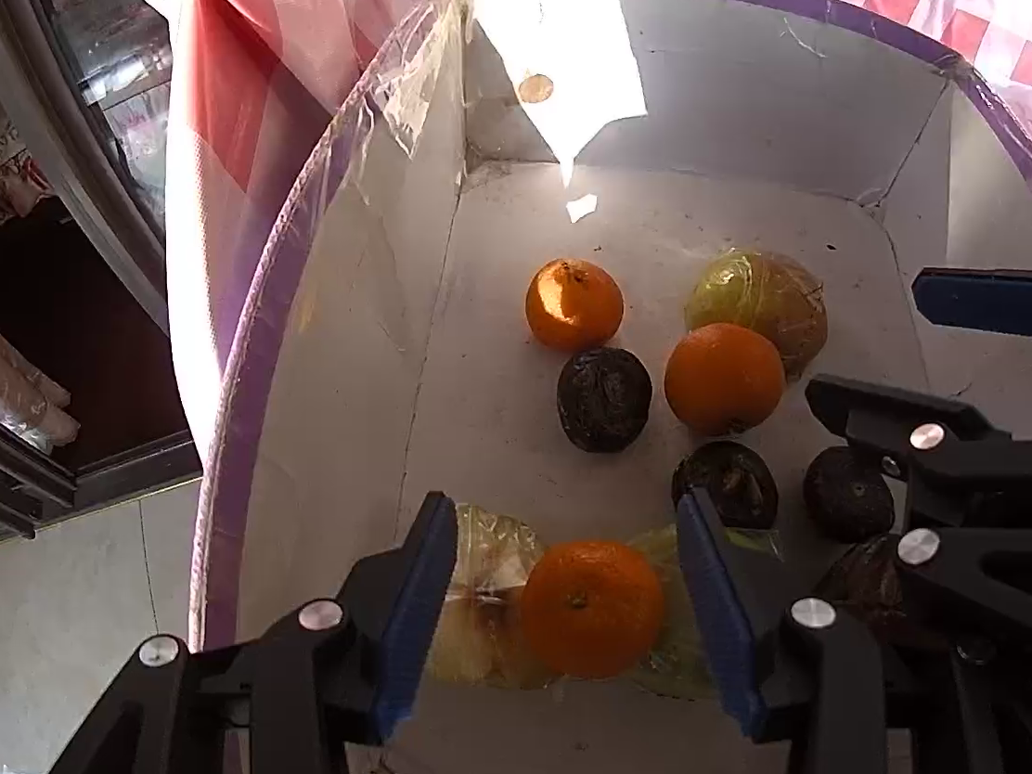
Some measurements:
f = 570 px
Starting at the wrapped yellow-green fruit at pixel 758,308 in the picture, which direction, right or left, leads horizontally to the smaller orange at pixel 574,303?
left
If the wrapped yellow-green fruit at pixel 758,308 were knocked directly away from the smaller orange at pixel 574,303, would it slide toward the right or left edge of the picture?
right
